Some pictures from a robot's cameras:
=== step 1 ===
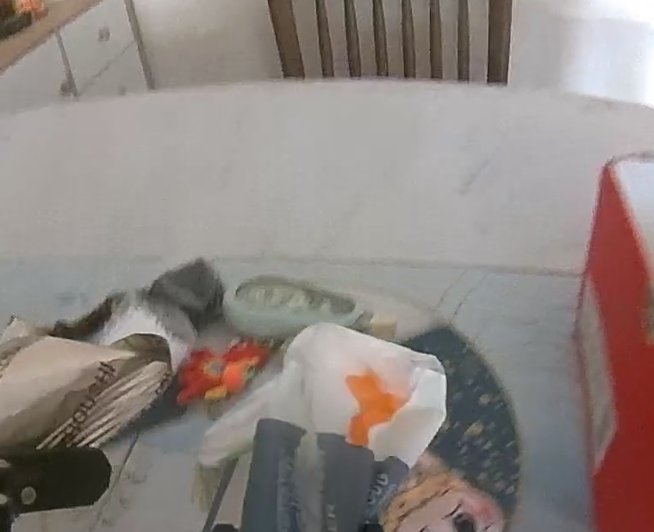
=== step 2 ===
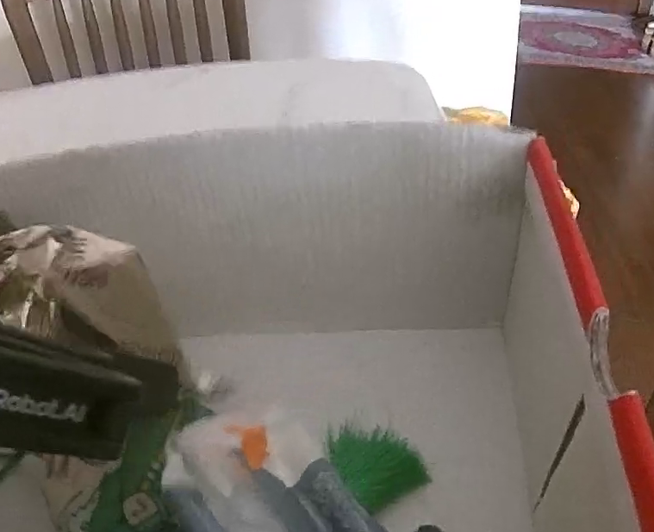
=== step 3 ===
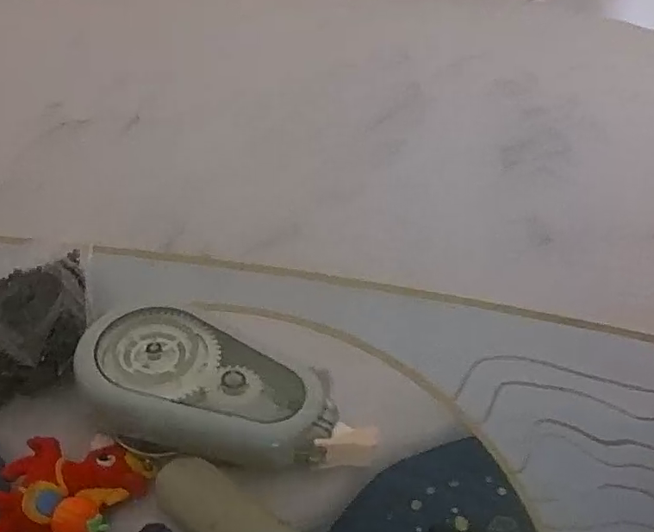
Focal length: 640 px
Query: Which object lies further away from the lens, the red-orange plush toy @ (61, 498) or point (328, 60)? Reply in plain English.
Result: Point (328, 60) is further away.
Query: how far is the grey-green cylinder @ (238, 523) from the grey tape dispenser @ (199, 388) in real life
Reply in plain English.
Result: Straight line: 1.8 inches.
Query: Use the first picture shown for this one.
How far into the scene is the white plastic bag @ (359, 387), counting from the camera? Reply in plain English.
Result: The white plastic bag @ (359, 387) sits about 5.3 inches away.
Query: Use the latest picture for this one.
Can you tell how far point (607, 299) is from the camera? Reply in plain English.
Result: It's roughly 9.1 inches from the lens.
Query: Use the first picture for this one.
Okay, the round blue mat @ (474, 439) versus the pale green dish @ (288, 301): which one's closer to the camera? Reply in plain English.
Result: The round blue mat is closest.
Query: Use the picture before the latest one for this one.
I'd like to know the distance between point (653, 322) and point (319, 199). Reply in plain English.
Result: Just about 50.6 inches.
